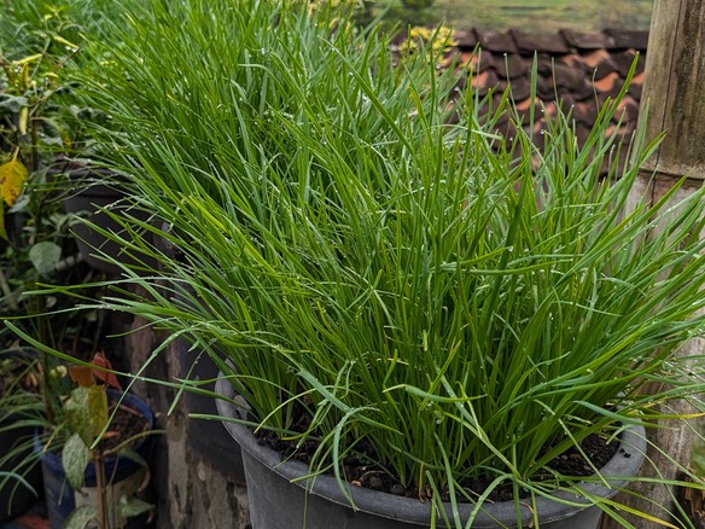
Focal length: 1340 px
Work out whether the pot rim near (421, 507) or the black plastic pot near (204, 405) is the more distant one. the black plastic pot
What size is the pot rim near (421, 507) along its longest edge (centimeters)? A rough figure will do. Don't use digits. twenty-nine centimetres
